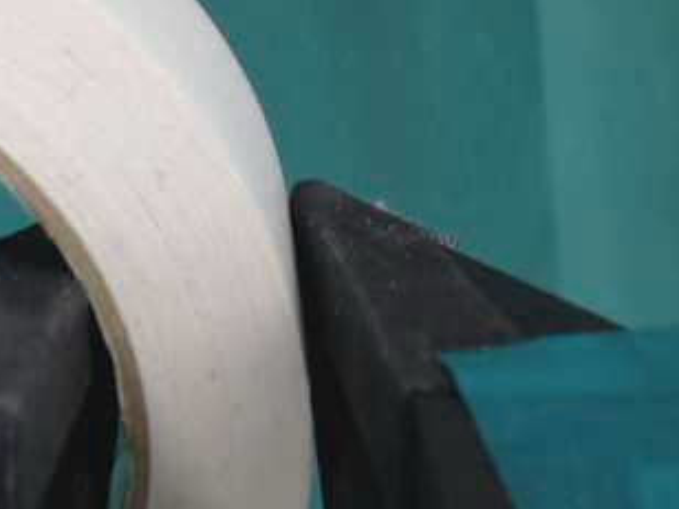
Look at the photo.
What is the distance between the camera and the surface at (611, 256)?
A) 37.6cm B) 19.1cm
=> A
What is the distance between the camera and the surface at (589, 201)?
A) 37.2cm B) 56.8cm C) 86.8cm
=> A
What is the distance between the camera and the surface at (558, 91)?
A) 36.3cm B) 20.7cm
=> A
